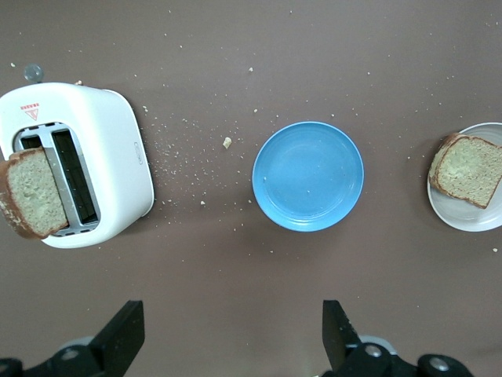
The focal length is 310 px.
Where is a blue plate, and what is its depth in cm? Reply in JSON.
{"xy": [307, 170], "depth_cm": 55.4}
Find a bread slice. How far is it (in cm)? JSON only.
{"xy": [30, 200], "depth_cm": 36.0}
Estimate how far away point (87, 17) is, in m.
0.505
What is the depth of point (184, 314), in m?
0.627
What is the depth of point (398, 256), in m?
0.596
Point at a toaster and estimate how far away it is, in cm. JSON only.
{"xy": [84, 126], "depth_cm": 38.8}
